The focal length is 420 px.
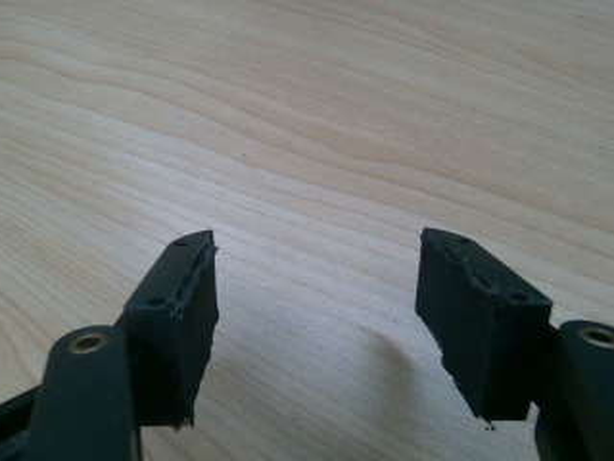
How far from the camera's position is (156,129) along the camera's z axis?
165mm

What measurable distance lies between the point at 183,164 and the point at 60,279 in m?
0.059

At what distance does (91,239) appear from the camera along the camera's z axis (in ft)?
0.433

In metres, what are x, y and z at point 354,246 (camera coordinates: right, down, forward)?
(0.015, 0.005, 0.137)

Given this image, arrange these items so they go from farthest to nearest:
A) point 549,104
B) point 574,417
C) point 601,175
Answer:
1. point 549,104
2. point 601,175
3. point 574,417

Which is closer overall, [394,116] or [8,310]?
[8,310]

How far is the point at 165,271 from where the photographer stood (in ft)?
0.245

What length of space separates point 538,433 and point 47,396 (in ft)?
0.239

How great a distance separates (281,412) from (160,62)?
0.167 meters

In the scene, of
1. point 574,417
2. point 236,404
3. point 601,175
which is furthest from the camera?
point 601,175

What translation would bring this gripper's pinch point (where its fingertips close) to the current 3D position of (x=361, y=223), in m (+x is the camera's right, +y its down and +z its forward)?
(0.016, -0.009, 0.030)

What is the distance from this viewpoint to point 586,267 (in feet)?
0.450

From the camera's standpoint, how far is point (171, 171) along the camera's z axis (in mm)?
152

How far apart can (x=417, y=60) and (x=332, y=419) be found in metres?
0.170

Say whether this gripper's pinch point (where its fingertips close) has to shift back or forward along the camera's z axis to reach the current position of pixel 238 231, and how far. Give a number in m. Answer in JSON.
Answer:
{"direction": "forward", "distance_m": 0.025}

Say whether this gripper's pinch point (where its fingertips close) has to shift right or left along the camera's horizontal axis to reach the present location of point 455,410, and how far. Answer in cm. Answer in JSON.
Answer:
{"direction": "right", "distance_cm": 3.5}

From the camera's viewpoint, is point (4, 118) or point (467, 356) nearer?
point (467, 356)

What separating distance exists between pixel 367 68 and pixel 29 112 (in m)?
0.151

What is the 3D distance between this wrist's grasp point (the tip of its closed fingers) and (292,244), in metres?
0.024

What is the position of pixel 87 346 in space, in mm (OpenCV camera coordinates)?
(-33, 18, 61)

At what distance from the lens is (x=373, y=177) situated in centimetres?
15.6

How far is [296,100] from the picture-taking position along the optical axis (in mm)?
181

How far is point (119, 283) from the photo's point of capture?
123mm

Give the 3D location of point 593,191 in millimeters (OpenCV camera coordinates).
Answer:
(105, -14, 158)

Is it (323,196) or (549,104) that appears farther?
(549,104)

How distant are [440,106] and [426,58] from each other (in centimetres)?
3.7

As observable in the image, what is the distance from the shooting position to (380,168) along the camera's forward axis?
6.27 inches
